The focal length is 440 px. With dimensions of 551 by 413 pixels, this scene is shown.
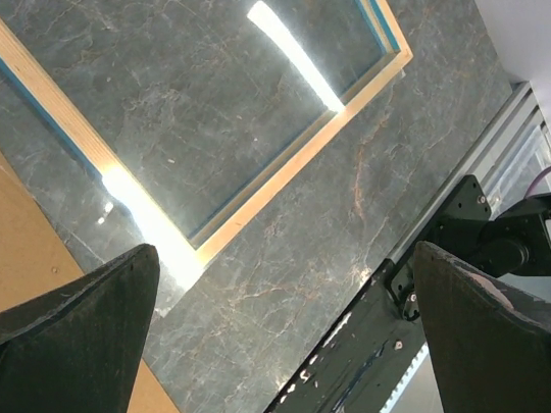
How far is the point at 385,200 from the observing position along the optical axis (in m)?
0.479

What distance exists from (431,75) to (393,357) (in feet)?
1.080

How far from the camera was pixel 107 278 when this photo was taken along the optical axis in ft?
0.363

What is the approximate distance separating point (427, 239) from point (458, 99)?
189 mm

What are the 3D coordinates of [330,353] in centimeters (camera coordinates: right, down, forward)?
(5.4, 14.5, 43.8)

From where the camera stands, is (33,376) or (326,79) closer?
(33,376)

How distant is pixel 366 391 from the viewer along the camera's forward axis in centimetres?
46.1

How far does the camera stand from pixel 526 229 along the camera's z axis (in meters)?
0.400

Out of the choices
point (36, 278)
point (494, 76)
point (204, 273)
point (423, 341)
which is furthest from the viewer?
point (494, 76)

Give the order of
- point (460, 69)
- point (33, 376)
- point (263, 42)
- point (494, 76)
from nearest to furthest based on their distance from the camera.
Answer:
point (33, 376) < point (263, 42) < point (460, 69) < point (494, 76)

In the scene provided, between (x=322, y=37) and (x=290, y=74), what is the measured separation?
5.9 cm

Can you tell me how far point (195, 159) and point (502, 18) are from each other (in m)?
0.493

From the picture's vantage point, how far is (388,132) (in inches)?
18.92

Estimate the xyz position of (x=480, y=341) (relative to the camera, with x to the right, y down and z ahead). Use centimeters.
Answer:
(4.5, 3.0, 9.6)

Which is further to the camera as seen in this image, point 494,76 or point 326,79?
point 494,76

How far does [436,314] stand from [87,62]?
29.5 cm

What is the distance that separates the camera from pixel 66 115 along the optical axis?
0.966 feet

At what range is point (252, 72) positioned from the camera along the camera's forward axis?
1.275ft

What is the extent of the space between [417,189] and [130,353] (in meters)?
0.440

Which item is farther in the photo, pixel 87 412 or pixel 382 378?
pixel 382 378

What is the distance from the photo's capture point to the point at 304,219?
1.380ft

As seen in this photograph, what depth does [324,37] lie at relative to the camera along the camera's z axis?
43.2 centimetres

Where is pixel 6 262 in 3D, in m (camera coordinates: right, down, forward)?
(-0.173, 0.036, 0.289)
